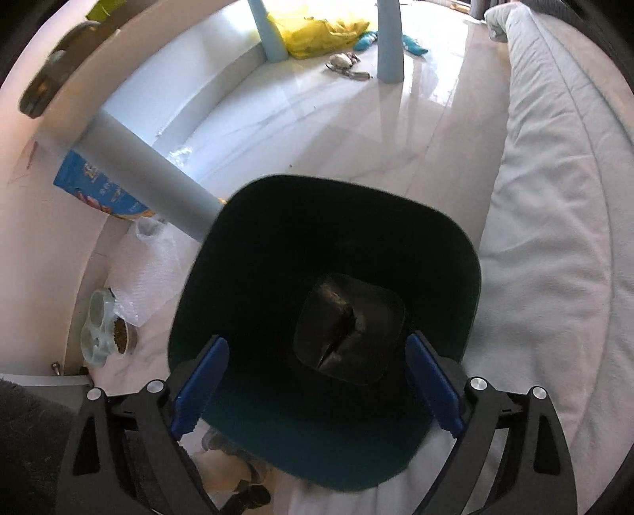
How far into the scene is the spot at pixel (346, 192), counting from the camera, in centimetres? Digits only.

18.6

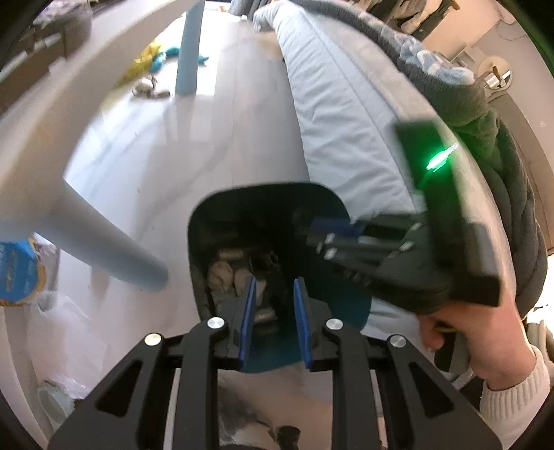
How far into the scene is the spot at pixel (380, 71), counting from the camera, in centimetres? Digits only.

25.8

